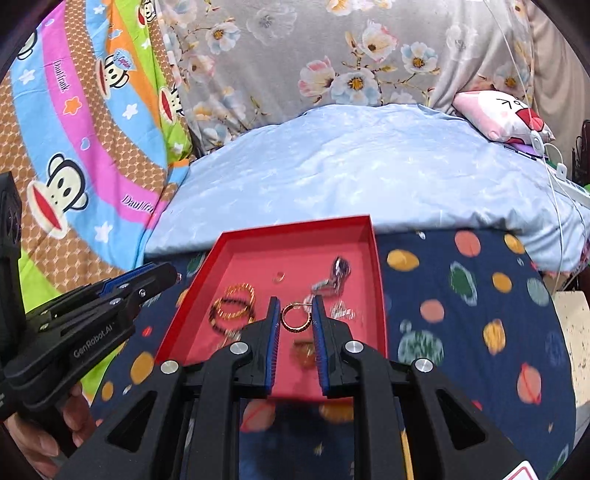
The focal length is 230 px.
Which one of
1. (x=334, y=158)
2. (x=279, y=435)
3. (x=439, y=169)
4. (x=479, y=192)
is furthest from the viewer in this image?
(x=334, y=158)

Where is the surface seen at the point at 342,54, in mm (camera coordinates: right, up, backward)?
(193, 806, -681)

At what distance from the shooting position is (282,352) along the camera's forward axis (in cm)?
23.9

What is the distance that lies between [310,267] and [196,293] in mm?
167

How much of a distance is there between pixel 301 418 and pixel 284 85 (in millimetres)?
1113

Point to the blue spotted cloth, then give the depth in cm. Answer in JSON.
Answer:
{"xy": [460, 325], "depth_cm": 19.7}

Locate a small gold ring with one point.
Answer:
(278, 276)

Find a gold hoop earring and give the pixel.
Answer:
(295, 317)

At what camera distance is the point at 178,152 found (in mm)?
821

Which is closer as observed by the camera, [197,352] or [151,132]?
[197,352]

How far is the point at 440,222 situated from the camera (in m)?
0.299

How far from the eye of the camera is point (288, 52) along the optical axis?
700mm

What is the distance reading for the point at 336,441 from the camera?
14.9cm

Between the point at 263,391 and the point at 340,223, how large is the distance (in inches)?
11.18

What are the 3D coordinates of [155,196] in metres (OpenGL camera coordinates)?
(-0.408, 0.150, -0.557)

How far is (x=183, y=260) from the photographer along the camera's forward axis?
43.7 centimetres

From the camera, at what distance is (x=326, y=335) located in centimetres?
8.7

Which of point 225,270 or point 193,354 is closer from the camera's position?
point 193,354

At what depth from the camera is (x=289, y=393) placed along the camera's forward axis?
19.9 cm

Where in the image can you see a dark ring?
(339, 266)

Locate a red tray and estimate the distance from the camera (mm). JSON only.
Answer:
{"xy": [377, 280], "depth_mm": 235}

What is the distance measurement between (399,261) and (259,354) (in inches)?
10.43
